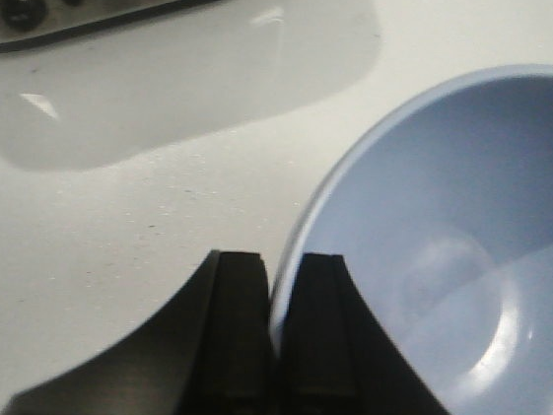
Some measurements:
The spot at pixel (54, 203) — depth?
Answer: approximately 0.314 meters
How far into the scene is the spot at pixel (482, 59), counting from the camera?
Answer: approximately 0.332 meters
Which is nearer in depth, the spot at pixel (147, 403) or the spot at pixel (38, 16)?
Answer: the spot at pixel (147, 403)
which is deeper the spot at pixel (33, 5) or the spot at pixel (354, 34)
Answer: the spot at pixel (354, 34)
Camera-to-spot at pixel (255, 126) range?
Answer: approximately 0.322 meters
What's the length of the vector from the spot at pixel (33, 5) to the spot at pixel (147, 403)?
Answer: approximately 0.300 meters
